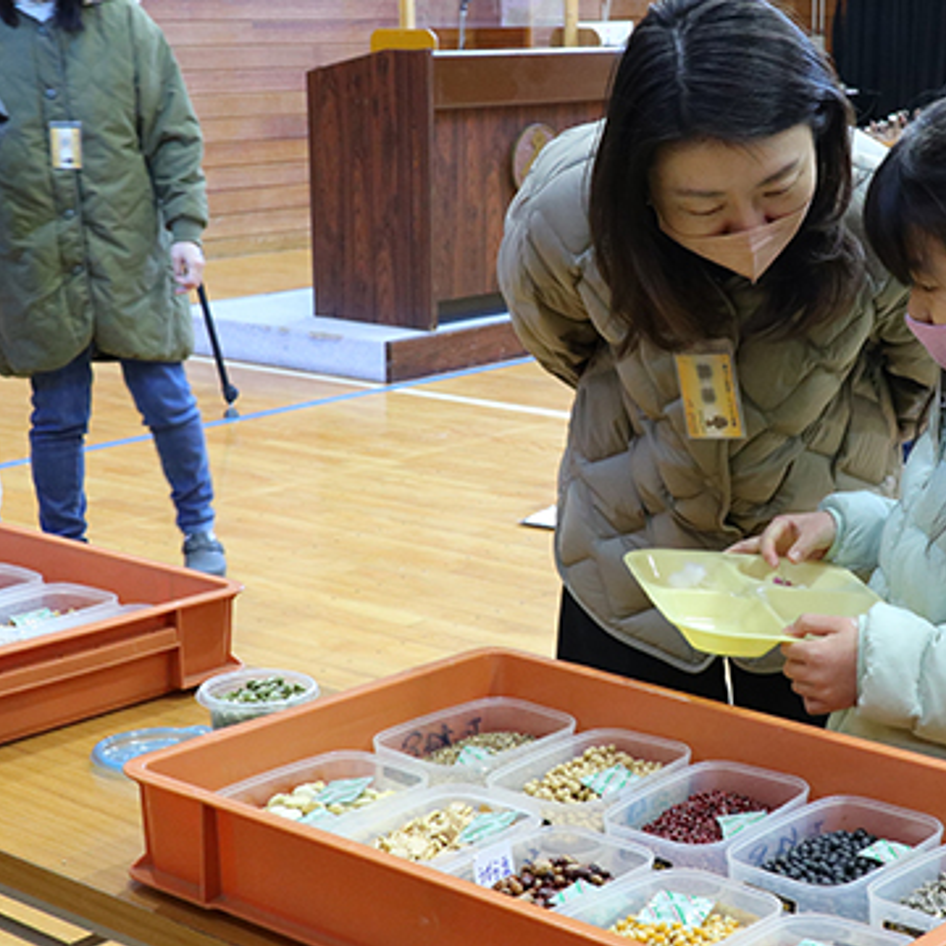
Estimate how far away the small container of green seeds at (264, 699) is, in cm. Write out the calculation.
Edge pixels: (204, 707), (310, 676)
Real size: about 10.4 cm
Apparent size = sqrt((310 - 204)^2 + (707 - 676)^2) = 110 px
Focal length: about 1680 px
Depth = focal length * real size / apparent size = 1680 * 10.4 / 110 = 158.8 cm
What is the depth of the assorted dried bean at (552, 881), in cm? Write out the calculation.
Edge pixels: (496, 891), (610, 872)
Real size: about 8.6 cm
Apparent size = sqrt((610 - 496)^2 + (891 - 872)^2) = 116 px
Depth = focal length * real size / apparent size = 1680 * 8.6 / 116 = 124.6 cm
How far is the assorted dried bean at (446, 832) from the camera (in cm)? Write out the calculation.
Edge pixels: (374, 844), (519, 814)
Real size: about 11.7 cm
Apparent size = sqrt((519 - 374)^2 + (844 - 814)^2) = 148 px
Depth = focal length * real size / apparent size = 1680 * 11.7 / 148 = 132.8 cm
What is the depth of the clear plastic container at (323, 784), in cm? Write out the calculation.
Edge pixels: (221, 792), (426, 778)
Real size: about 17.7 cm
Apparent size = sqrt((426 - 221)^2 + (792 - 778)^2) = 205 px
Depth = focal length * real size / apparent size = 1680 * 17.7 / 205 = 145.1 cm
